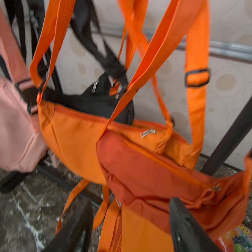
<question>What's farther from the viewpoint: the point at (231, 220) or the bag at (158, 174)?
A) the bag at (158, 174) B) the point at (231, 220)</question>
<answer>A) the bag at (158, 174)</answer>
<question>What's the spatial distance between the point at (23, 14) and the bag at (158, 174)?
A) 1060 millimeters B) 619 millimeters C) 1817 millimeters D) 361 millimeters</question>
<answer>D) 361 millimeters</answer>
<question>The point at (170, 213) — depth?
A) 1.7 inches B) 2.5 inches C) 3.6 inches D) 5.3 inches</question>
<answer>C) 3.6 inches</answer>
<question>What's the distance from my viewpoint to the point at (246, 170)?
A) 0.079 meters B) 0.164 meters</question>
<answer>B) 0.164 meters</answer>
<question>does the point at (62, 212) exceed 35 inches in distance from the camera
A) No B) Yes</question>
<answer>A) No</answer>
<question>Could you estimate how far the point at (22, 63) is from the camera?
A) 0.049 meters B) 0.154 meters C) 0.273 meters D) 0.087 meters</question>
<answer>C) 0.273 meters</answer>
